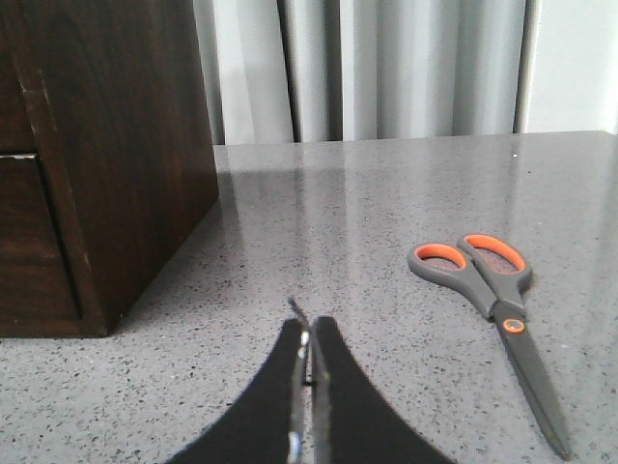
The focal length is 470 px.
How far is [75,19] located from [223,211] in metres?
0.243

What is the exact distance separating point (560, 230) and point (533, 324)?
14.6 cm

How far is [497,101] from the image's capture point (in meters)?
0.691

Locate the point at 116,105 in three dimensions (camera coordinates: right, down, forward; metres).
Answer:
(-0.121, -0.071, 0.293)

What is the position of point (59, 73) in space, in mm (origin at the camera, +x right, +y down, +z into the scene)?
(-127, -74, 239)

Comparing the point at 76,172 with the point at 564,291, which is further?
the point at 564,291

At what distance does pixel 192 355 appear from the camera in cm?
26.5

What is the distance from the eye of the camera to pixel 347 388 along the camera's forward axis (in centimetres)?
8.2

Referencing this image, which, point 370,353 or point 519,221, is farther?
point 519,221

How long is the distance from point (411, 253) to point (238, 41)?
469mm

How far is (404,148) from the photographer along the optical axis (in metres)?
0.665

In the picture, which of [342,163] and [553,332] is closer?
[553,332]

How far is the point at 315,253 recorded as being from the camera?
37.5 cm

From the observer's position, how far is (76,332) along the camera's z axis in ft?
0.929

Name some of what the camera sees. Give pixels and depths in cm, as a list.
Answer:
- speckled grey counter (386,222): 42.5 cm
- scissors (492,308): 27.7 cm

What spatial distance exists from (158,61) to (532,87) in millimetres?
537

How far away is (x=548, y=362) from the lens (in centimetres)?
24.4

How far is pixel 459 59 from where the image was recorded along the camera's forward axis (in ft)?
2.265
